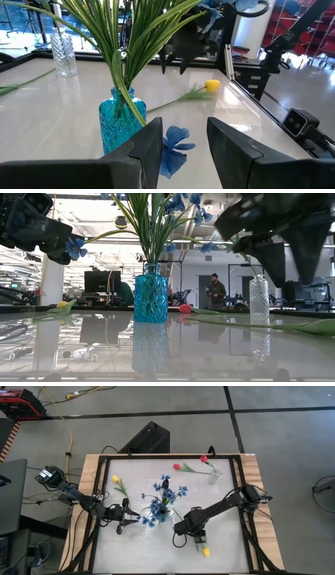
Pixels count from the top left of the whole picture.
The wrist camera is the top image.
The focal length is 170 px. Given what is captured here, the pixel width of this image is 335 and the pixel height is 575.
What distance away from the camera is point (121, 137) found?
23.0 centimetres

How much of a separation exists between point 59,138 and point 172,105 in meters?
0.247

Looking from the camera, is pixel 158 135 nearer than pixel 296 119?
Yes

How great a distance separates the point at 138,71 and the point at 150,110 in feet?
0.676

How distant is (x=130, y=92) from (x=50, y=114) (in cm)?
23.1

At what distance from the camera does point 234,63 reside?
0.751m

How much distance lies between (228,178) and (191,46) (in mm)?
282

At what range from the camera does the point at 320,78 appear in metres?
3.833

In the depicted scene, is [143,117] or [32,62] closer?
[143,117]

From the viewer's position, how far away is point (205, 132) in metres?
0.344

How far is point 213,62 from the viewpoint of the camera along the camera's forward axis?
0.746 metres

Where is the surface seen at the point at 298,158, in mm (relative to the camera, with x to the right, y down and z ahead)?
(229, 110, 296)

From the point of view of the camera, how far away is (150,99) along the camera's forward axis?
44.7 centimetres

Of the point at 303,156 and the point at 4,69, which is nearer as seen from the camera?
the point at 303,156

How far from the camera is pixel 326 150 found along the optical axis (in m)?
0.288

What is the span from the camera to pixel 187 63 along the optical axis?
1.416 feet

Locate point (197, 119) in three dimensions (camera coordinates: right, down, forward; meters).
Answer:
(0.063, 0.052, 0.381)
